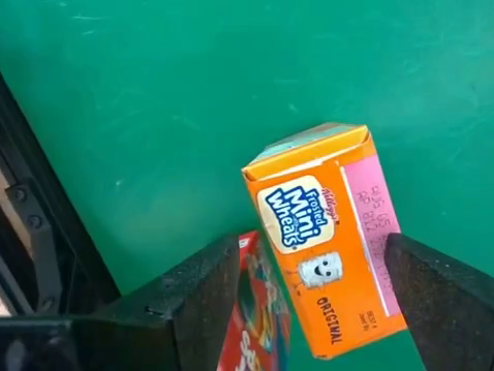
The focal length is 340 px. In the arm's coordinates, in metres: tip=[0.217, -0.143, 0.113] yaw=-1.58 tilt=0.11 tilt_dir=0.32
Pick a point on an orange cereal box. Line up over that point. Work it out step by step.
Orange cereal box: pixel (314, 211)
Going straight down, the gripper lands at: (315, 247)
Offset right in the image ≈ -0.001 m
Offset up in the image ≈ 0.014 m
Image right, in the arm's axes = (cos(yaw), sin(yaw)) = (cos(-1.58), sin(-1.58)) = (-0.009, -1.000)
Image up, in the arm's axes = (-sin(yaw), cos(yaw)) = (1.000, -0.009)
Move = offset right × image right + offset up × image up = -0.001 × (-0.009, -1.000) + 0.014 × (1.000, -0.009) = (0.014, 0.001) m
Goal = tip + move = (0.217, -0.143) + (0.014, 0.001) = (0.231, -0.142) m
Distance to move = √(0.014² + 0.001²) = 0.014 m
Lined up before moving (within 0.02 m)? 0.014 < 0.02, so yes
